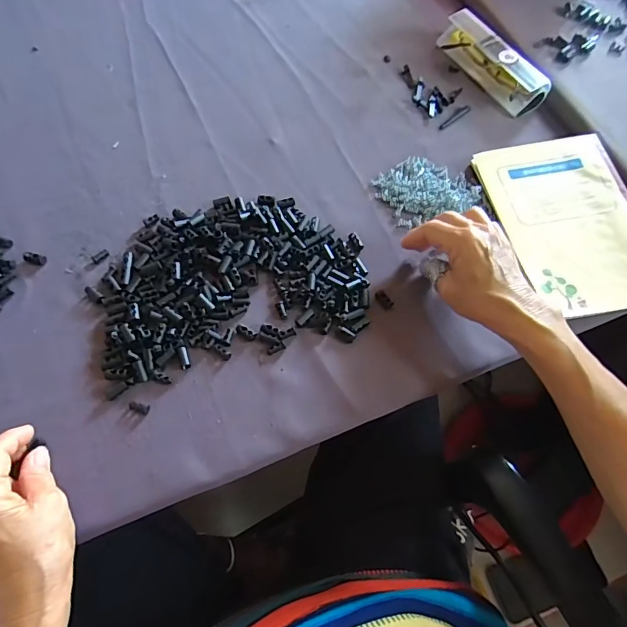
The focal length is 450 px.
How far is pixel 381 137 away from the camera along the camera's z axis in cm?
53.3

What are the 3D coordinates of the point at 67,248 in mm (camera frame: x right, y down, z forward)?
(-239, -60, 445)

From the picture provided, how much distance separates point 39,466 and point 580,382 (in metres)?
0.408

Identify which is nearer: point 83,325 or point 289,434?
point 289,434

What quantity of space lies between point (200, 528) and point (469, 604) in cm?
57.3

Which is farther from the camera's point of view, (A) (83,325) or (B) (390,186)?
(B) (390,186)

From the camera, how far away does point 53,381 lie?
38.0cm

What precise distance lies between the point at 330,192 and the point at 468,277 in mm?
193

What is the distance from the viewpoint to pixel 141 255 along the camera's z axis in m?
0.437

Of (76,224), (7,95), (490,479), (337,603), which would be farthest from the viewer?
(7,95)

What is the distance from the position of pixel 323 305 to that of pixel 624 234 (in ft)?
1.055

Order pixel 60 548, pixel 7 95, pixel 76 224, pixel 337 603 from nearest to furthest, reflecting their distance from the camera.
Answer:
1. pixel 60 548
2. pixel 337 603
3. pixel 76 224
4. pixel 7 95

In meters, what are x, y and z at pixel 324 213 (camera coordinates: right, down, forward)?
(0.012, -0.100, 0.474)

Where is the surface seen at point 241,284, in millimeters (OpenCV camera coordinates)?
(-67, -25, 425)

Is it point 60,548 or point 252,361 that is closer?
point 60,548

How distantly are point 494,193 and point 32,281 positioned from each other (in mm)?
469

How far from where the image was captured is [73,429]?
13.97 inches

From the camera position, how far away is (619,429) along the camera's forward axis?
0.305 meters

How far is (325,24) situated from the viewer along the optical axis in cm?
64.0

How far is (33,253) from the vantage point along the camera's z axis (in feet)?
1.427

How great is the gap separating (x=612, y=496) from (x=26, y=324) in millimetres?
502

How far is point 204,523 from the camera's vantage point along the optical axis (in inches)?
31.10

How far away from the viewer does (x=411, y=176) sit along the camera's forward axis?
49.8 centimetres
